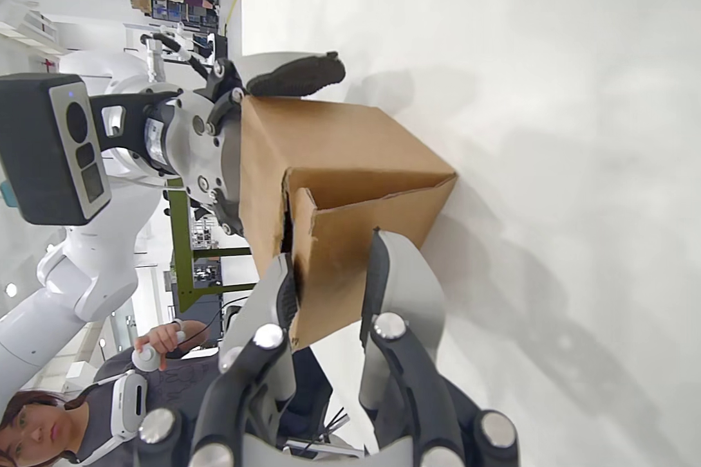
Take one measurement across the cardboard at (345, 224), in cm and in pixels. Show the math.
True size ≈ 12.0 cm
Opposite edges: (340, 327), (351, 104)
Apparent size = √((351 − 340)² + (327 − 104)²) = 223 px
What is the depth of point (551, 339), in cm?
10.4
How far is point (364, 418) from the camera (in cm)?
26.2
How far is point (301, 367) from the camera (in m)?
0.743
